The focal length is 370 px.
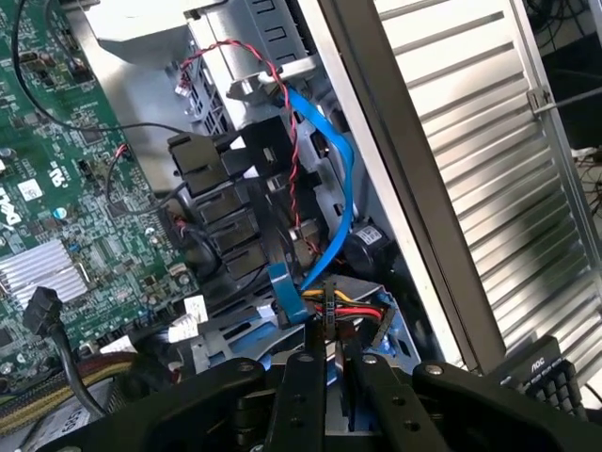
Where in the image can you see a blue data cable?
(348, 179)

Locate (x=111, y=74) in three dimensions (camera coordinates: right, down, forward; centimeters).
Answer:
(-15.4, -12.6, 29.8)

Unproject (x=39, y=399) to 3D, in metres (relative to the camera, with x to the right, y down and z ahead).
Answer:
(-0.144, 0.093, 0.201)

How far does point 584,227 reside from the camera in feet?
1.653

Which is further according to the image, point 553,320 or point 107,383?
point 553,320

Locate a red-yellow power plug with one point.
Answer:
[331,303]

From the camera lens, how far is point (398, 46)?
403 millimetres

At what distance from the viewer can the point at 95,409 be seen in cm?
20.5

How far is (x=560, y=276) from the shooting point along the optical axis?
1.610 feet

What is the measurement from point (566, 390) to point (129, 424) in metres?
0.523

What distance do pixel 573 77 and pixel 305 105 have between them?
96.8 centimetres

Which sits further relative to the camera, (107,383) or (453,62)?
(453,62)

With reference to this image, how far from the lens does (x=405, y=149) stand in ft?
0.661

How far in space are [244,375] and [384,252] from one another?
0.462ft

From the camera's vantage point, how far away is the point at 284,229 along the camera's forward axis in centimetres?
24.9

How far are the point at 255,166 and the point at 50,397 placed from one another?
0.585 ft

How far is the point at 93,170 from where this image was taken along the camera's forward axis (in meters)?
0.283

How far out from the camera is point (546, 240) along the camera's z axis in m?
0.484

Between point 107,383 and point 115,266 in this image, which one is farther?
point 115,266
